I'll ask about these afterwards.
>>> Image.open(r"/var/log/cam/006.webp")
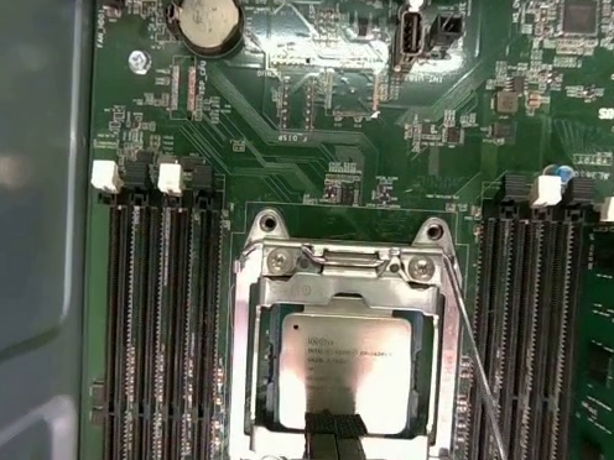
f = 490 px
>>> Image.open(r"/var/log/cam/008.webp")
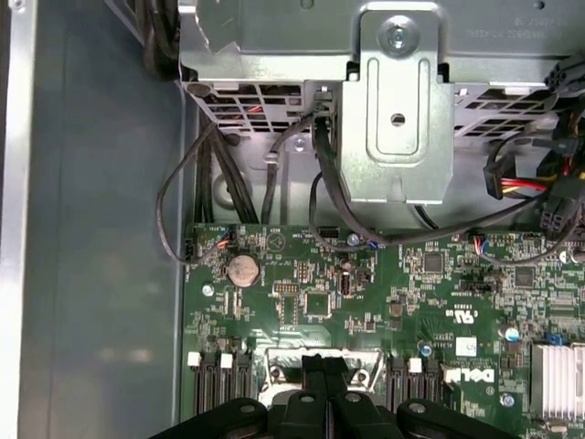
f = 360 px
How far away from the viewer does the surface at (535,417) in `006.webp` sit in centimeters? 16.2 centimetres
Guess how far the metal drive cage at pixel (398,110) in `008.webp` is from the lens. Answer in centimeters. 15.5 centimetres
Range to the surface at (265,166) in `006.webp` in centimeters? 16.6 centimetres
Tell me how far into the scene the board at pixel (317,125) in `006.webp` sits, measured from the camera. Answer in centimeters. 16.5 centimetres
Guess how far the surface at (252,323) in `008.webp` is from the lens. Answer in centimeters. 23.7 centimetres
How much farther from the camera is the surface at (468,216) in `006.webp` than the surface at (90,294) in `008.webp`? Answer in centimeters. 2.6 centimetres
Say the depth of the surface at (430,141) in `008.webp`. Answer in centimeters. 15.4 centimetres
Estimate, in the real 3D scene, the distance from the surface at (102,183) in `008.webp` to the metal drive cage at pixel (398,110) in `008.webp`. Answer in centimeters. 12.7 centimetres
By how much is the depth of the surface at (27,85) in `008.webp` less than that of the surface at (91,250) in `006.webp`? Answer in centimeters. 7.1 centimetres
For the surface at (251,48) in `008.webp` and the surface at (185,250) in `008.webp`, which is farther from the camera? The surface at (185,250) in `008.webp`
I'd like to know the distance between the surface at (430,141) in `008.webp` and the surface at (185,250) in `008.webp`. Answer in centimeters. 15.9 centimetres
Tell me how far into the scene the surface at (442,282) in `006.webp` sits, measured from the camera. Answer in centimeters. 16.2 centimetres
